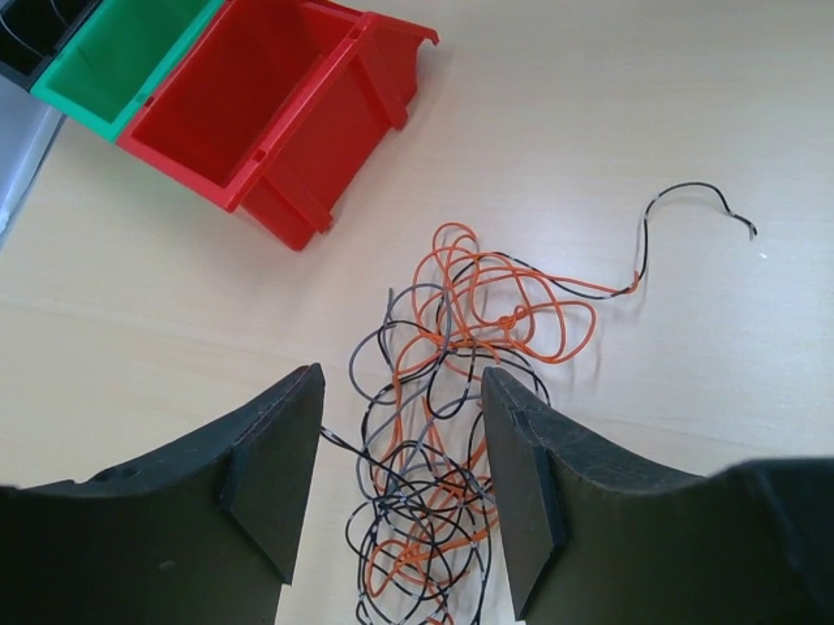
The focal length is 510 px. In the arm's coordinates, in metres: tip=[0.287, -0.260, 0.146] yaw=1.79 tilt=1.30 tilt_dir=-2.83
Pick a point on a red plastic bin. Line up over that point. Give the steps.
Red plastic bin: pixel (230, 130)
Going straight down, the gripper lands at: (495, 443)
Offset right in the picture ≈ -0.166 m
Offset up in the picture ≈ 0.219 m
Picture right, in the arm's axes = (cos(yaw), sin(yaw)) = (cos(1.79), sin(1.79)) = (-0.217, 0.976)
Picture up, in the arm's axes = (-sin(yaw), cos(yaw)) = (-0.976, -0.217)
Move = offset right · picture right + offset up · picture up = -0.166 · (-0.217, 0.976) + 0.219 · (-0.976, -0.217) = (-0.178, -0.210) m
New position = tip + move = (0.287, -0.260) + (-0.178, -0.210) = (0.109, -0.470) m
Length of the move = √((-0.178)² + (-0.210)²) = 0.275 m
Lined up before moving (within 0.02 m)? 0.275 ≥ 0.02, so no
